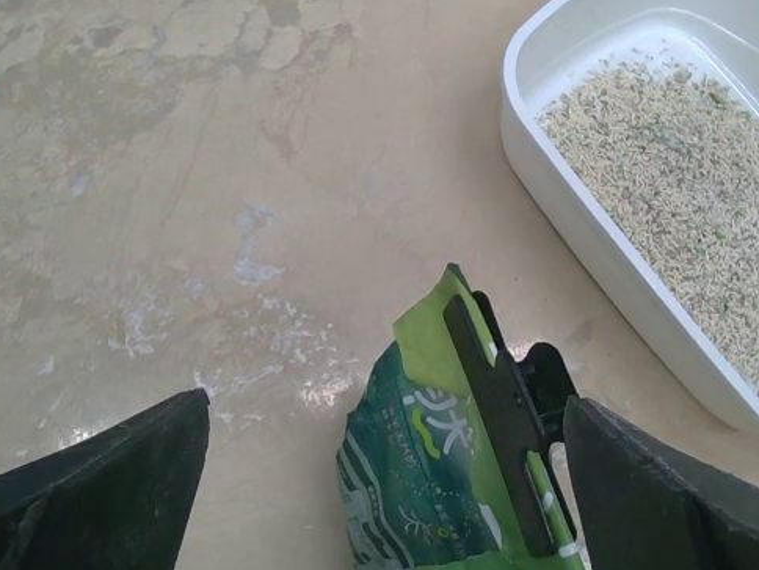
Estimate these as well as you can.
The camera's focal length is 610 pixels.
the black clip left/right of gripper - right
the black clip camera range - 212 millimetres
